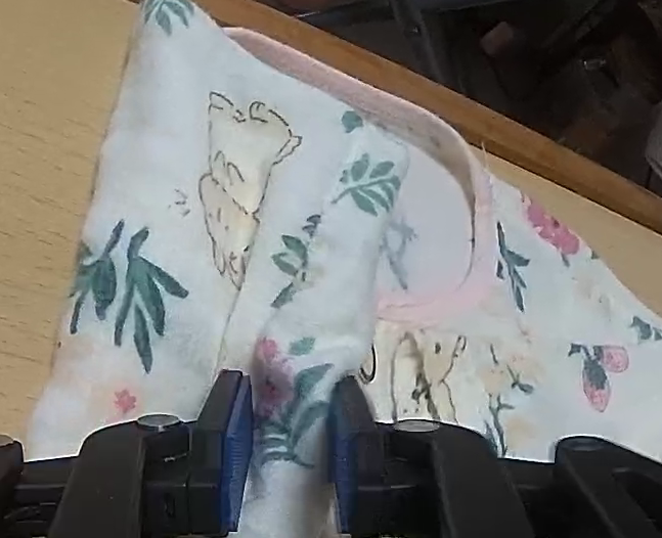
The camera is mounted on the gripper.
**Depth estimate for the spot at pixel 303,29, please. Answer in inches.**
around 9.8 inches

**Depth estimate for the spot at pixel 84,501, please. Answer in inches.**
around 3.1 inches

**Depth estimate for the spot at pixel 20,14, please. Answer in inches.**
around 7.8 inches

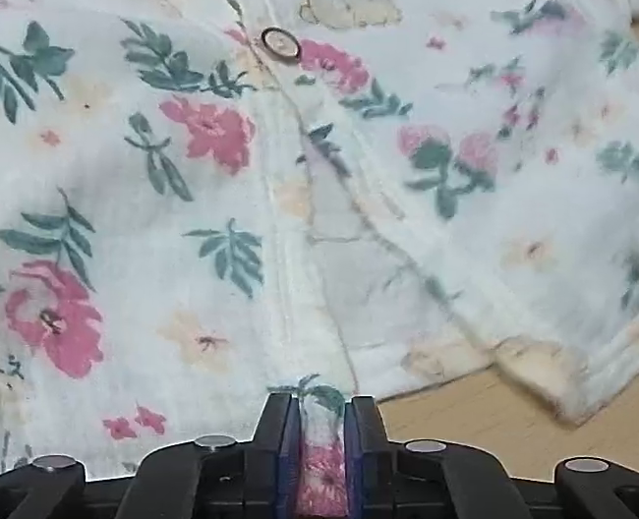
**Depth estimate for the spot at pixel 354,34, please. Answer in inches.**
around 10.0 inches

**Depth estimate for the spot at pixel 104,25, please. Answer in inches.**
around 9.0 inches

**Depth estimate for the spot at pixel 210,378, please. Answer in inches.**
around 6.8 inches

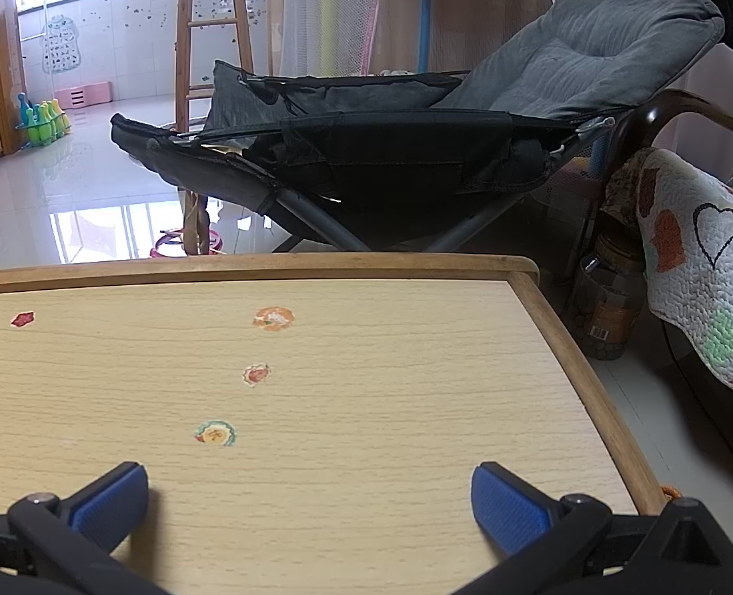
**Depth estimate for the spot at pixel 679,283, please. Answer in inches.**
around 29.7 inches

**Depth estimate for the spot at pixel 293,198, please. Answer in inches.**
around 21.5 inches

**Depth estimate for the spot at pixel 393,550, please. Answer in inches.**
around 5.3 inches

